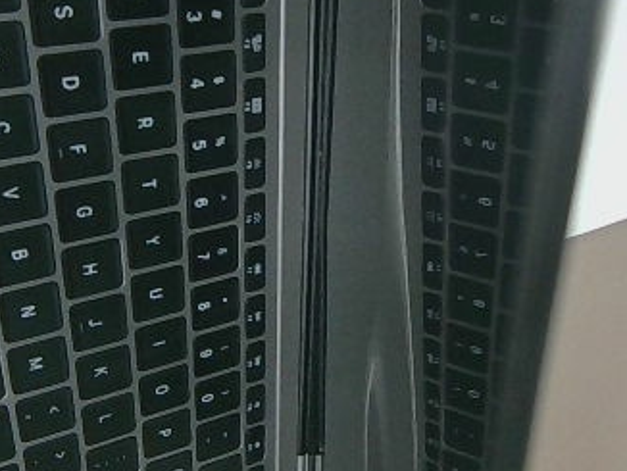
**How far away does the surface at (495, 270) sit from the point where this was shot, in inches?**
The camera is separated from the surface at (495, 270) by 13.2 inches.

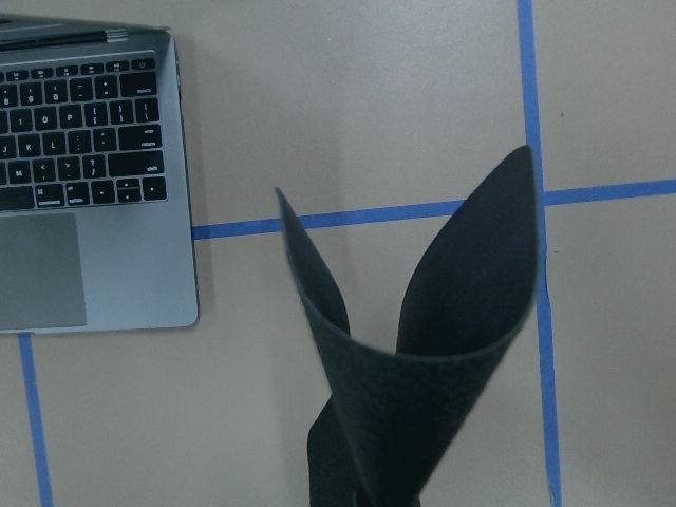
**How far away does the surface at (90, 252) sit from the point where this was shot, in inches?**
The camera is separated from the surface at (90, 252) by 14.1 inches.

